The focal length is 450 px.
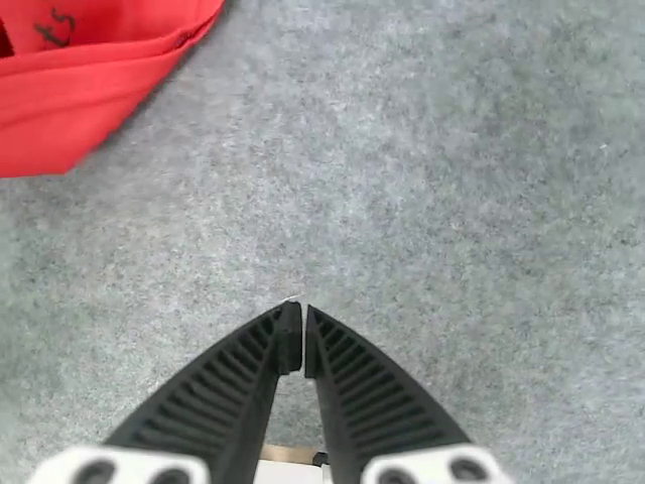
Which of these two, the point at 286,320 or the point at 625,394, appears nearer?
the point at 286,320

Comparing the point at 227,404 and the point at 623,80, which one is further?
the point at 623,80

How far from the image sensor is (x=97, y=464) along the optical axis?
7.1cm

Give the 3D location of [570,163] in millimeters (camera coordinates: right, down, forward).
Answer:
(125, -41, 238)

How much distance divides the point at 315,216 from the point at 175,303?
0.301 feet

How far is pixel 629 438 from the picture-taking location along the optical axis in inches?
10.83

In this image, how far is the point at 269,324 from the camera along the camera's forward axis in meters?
0.126

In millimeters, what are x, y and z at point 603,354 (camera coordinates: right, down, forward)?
(156, 65, 263)

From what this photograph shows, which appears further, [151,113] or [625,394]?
[625,394]

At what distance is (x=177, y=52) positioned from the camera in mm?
215

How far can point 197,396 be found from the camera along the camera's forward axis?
9.2cm

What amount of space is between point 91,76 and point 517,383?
0.878 feet

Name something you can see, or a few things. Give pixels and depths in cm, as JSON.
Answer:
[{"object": "red shirt", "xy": [81, 91], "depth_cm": 19.0}]

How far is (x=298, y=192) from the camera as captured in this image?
0.240 metres

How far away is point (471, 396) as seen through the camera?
266 mm

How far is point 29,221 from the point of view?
241mm

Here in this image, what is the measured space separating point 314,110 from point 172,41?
0.073 metres

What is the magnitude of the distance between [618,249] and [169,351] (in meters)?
0.256
